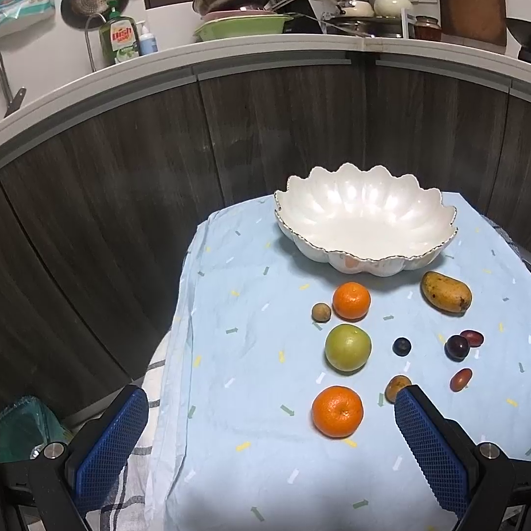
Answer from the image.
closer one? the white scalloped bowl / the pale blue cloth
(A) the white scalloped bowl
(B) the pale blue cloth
B
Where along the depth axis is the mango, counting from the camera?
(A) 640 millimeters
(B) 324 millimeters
B
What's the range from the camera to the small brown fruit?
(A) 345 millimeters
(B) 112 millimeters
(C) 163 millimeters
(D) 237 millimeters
A
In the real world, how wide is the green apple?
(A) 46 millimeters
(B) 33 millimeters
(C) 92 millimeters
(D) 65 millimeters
A
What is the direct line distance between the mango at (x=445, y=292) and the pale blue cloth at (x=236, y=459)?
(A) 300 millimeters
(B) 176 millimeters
A
